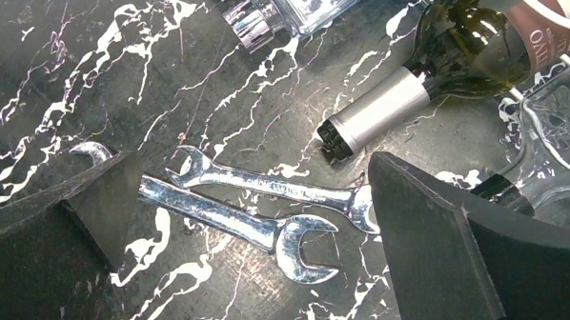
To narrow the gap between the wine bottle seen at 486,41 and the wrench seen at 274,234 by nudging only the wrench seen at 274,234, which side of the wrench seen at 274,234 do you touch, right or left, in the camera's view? left
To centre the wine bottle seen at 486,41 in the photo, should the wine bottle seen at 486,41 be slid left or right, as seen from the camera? left
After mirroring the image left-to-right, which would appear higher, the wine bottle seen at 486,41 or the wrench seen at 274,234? the wine bottle
